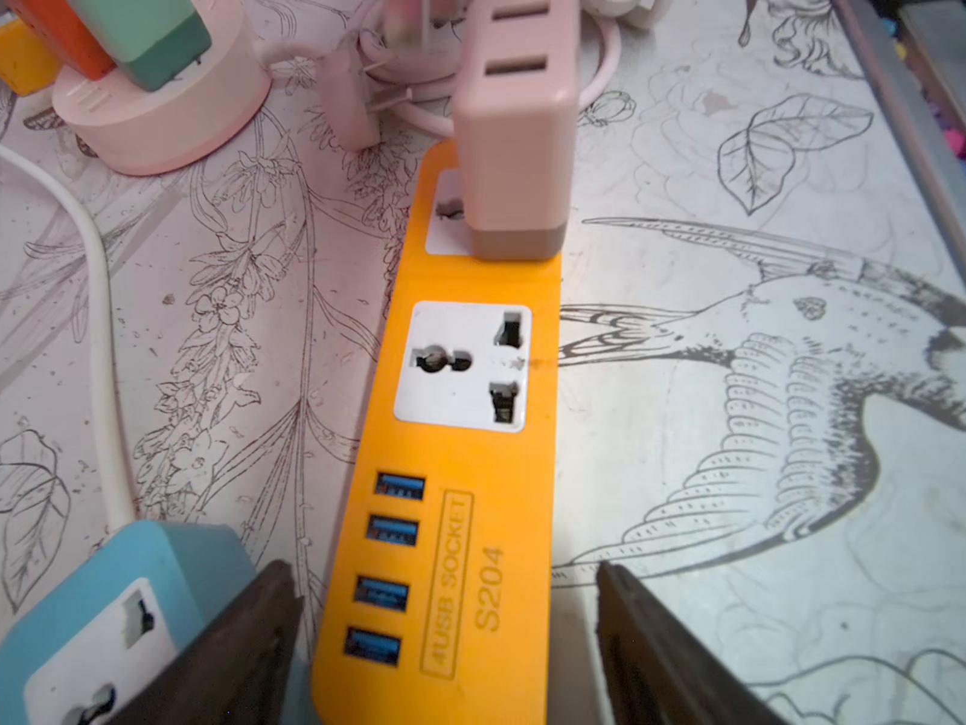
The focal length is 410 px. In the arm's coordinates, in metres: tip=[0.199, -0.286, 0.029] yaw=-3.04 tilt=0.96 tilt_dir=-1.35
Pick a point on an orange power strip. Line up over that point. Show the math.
Orange power strip: at (433, 638)
Spot straight below the gripper: (449, 584)
Offset right in the picture ≈ -0.003 m
Offset up in the picture ≈ -0.009 m
Picture right, in the arm's axes = (cos(yaw), sin(yaw)) = (cos(-3.04), sin(-3.04)) = (-0.995, -0.101)
Picture up, in the arm's axes = (-sin(yaw), cos(yaw)) = (0.101, -0.995)
Move = offset right × picture right + offset up × picture up = -0.003 × (-0.995, -0.101) + (-0.009) × (0.101, -0.995) = (0.002, 0.009) m
Goal = tip + move = (0.199, -0.286) + (0.002, 0.009) = (0.201, -0.277) m
Distance to move = √(0.002² + 0.009²) = 0.009 m
Lined up to begin with (within 0.02 m)? 0.009 < 0.02, so yes
